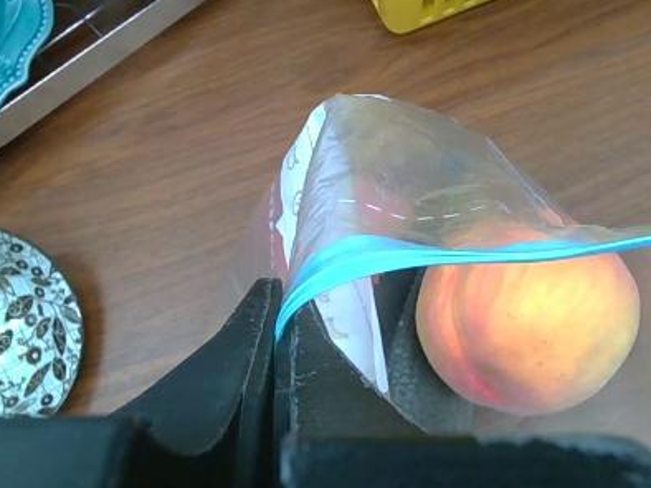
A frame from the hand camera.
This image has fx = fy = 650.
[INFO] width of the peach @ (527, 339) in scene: 5.5 cm
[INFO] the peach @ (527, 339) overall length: 7.9 cm
